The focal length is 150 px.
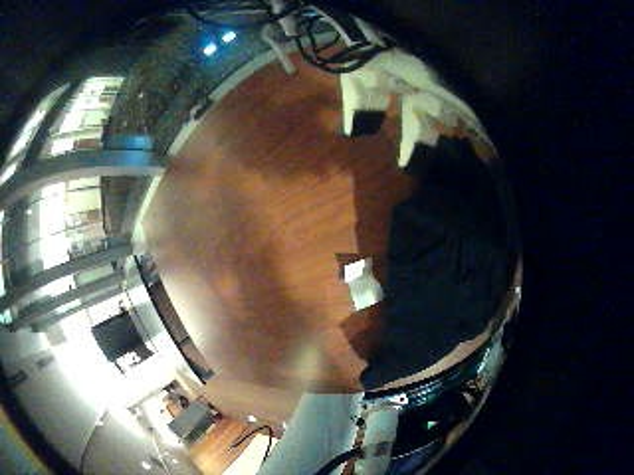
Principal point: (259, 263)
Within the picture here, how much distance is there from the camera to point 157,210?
0.346m

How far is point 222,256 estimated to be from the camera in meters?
0.260

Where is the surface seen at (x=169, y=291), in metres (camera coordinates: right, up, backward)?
(-0.285, -0.092, -0.429)

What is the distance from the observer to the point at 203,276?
30.8cm

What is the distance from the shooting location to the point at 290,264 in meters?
0.200

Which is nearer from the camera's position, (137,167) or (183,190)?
(183,190)

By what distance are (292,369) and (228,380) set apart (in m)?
2.190

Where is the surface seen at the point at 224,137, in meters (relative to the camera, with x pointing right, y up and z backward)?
(-0.054, 0.205, -0.191)

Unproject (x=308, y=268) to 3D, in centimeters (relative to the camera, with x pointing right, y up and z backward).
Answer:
(6.6, -0.6, -18.9)

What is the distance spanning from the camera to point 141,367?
160.75 inches

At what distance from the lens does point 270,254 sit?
212mm

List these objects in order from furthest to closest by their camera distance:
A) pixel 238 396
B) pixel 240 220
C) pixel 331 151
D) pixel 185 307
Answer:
1. pixel 238 396
2. pixel 185 307
3. pixel 240 220
4. pixel 331 151

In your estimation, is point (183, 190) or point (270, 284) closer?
point (270, 284)

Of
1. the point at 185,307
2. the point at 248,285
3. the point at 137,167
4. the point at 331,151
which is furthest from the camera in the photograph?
the point at 137,167

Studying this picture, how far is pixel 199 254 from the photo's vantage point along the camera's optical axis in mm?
295

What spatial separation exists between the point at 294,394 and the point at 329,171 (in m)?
1.721

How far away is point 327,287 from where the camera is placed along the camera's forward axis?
0.597 ft

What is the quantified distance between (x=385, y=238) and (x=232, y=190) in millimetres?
215

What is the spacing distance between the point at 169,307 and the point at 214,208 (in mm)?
2877

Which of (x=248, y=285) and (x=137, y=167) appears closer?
(x=248, y=285)

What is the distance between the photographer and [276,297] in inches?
8.95

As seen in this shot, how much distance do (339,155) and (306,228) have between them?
97mm

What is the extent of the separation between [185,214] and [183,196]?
0.038m
